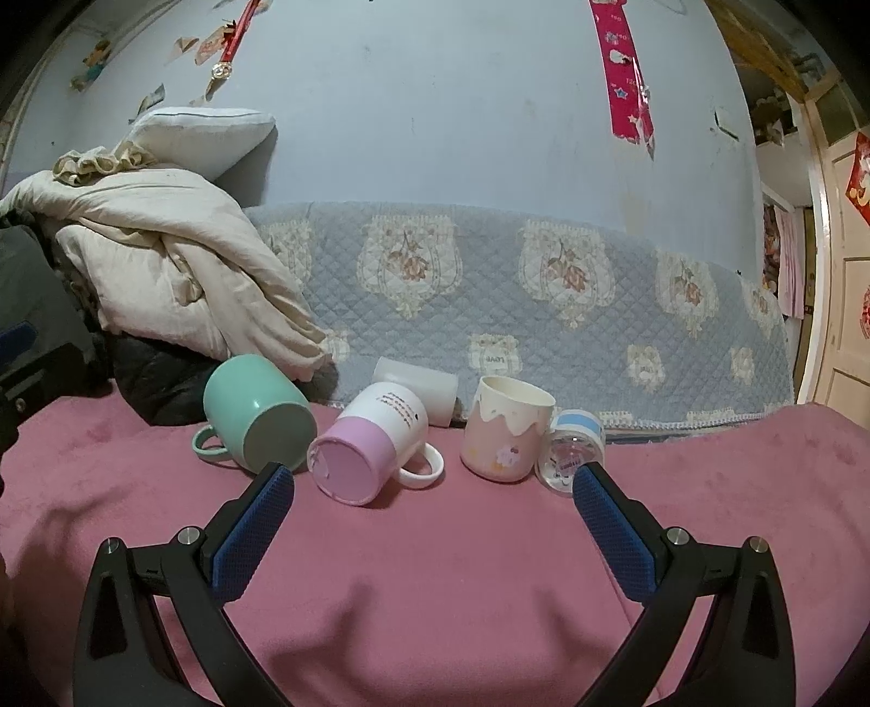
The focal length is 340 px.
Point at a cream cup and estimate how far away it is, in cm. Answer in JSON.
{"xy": [506, 430], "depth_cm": 30.5}
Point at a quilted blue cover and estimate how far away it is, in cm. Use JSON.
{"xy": [544, 304], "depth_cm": 56.1}
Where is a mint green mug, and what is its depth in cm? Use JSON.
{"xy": [253, 413], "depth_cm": 22.6}
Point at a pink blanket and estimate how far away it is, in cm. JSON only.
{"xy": [435, 571], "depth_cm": 19.3}
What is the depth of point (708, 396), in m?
0.51
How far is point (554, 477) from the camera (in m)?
0.34
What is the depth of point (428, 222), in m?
0.58
